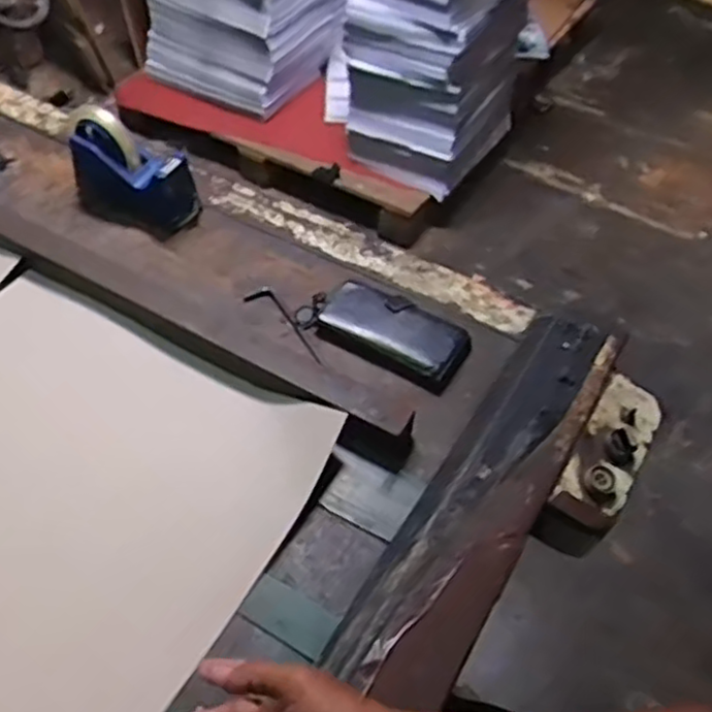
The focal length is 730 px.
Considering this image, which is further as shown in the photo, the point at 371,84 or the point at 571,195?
the point at 571,195

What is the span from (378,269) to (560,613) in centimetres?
92.4

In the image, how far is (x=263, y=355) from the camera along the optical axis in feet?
2.381

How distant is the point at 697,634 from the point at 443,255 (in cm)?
115.3

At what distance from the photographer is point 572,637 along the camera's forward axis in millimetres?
1421

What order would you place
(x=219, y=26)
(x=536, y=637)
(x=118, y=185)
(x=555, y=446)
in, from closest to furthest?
(x=555, y=446) < (x=118, y=185) < (x=536, y=637) < (x=219, y=26)

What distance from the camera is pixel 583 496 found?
673mm

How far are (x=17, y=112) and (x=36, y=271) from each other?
35.6 cm

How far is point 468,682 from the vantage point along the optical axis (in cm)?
134.7

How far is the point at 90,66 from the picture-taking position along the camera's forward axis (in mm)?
2523

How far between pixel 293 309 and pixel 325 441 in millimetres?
188

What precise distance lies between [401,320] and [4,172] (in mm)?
579

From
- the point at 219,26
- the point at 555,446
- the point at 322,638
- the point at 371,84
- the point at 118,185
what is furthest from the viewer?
the point at 219,26

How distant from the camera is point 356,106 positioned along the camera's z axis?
6.837 ft

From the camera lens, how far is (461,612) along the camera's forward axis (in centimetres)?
60.5

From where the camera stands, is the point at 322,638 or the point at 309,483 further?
the point at 309,483

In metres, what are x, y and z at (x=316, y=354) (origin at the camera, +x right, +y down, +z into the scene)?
(-0.043, -0.001, 0.783)

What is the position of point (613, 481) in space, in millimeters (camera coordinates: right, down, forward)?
(238, 116, 680)

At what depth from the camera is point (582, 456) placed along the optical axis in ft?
2.250

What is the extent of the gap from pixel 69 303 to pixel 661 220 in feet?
6.373

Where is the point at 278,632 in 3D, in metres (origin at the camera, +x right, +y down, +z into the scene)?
(-0.064, 0.226, 0.588)

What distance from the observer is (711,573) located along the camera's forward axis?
4.966ft

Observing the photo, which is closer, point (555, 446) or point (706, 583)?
point (555, 446)
